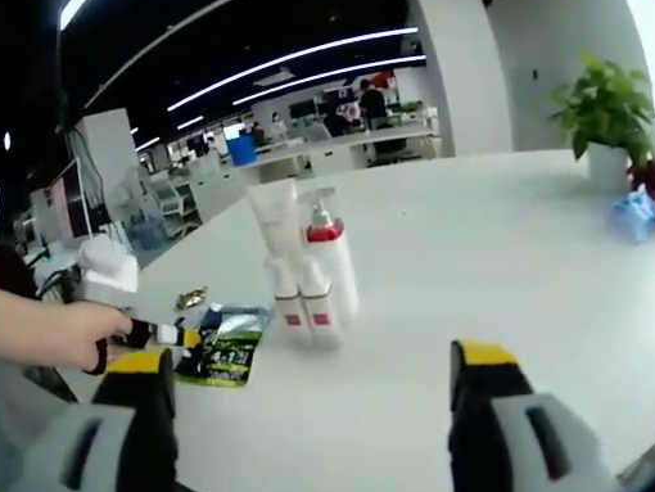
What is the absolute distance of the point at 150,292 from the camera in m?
0.51

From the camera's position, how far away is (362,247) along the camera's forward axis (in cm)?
49.8

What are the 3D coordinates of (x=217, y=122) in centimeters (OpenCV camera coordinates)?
(-224.8, -252.8, 478.8)

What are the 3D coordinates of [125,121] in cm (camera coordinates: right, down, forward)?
(-366.0, -221.7, 346.1)

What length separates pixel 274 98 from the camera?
501.7 centimetres

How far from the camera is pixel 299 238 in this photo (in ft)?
0.98

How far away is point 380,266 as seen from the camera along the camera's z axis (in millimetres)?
428

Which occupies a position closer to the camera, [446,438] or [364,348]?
[446,438]

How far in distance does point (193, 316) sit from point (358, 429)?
328mm

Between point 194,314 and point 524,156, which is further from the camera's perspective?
point 524,156

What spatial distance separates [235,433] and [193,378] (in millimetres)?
106

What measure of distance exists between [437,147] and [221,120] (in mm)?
4224

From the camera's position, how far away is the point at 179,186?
3.13 m

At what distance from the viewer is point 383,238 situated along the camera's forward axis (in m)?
0.51

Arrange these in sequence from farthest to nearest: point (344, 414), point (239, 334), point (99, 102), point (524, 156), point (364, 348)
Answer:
point (99, 102) → point (524, 156) → point (239, 334) → point (364, 348) → point (344, 414)

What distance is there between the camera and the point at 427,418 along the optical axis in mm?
187

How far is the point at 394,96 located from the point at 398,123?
2676 mm

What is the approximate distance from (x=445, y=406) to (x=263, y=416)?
0.17 meters

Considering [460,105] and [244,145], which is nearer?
[460,105]

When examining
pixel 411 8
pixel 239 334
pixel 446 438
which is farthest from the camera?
pixel 411 8

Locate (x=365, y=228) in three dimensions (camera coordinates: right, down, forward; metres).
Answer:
(0.082, -0.039, 0.579)

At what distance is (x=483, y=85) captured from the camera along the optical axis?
1922mm

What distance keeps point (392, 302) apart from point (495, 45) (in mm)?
2842
